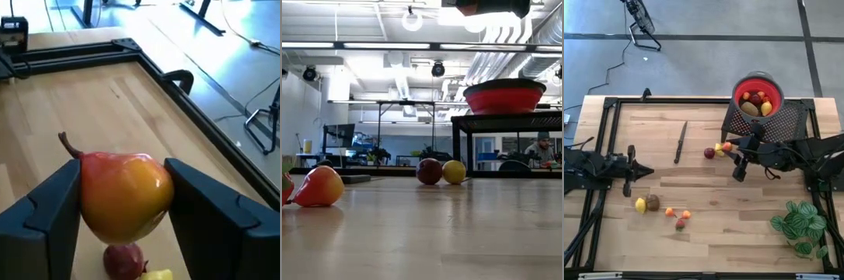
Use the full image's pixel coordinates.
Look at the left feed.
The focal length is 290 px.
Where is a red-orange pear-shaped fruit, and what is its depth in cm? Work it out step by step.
Position in the image: (120, 192)
Edges: (80, 192), (164, 168)
Apparent span = sqrt((164 - 80)^2 + (192 - 168)^2) = 87 px
Actual span ≈ 2.8 cm
Depth = focal length * actual span / apparent span = 290 * 2.8 / 87 = 9.3 cm
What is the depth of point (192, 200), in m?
0.080
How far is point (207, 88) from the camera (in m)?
2.259
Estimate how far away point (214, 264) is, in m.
0.069
